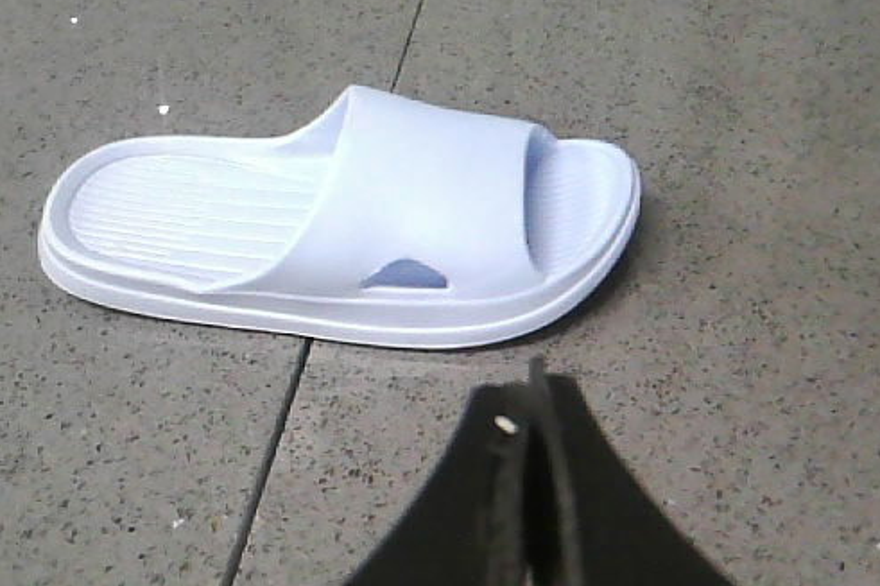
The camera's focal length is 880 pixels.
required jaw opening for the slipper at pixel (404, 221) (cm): 9.9
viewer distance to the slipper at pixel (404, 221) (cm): 32.2
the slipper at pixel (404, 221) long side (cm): 22.8
